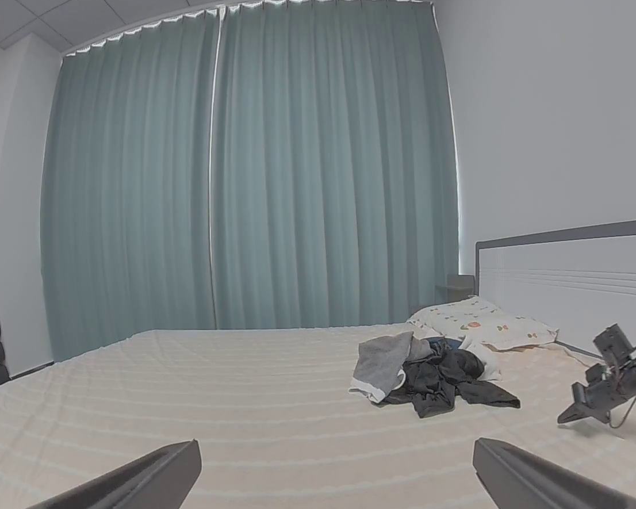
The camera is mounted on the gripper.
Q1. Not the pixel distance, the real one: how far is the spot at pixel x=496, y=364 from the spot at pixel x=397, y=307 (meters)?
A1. 1.271 m

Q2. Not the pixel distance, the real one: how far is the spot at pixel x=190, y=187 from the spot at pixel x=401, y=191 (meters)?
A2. 1.471 m

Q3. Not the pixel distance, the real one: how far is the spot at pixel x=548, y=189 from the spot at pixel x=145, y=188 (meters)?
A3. 2.446 m

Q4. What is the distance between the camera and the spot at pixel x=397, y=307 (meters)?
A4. 1.999 m

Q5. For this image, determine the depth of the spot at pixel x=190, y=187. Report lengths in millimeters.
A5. 2040 mm

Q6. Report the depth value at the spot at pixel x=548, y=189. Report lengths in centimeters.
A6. 102.6 cm

